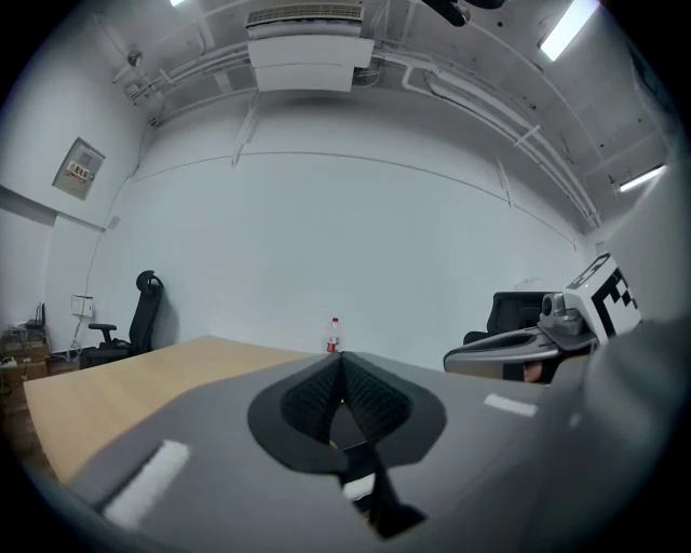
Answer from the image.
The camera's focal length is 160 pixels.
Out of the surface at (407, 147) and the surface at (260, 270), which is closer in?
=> Looking at the surface at (407, 147) and the surface at (260, 270), the camera sits closer to the surface at (260, 270).
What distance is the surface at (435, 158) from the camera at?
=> The distance between the camera and the surface at (435, 158) comes out to 1205 mm.
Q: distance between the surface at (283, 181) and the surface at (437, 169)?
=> The vector from the surface at (283, 181) to the surface at (437, 169) has a length of 1286 mm.
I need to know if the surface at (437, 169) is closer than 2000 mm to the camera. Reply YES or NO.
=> YES
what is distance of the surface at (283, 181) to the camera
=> The surface at (283, 181) has a depth from the camera of 1022 mm.
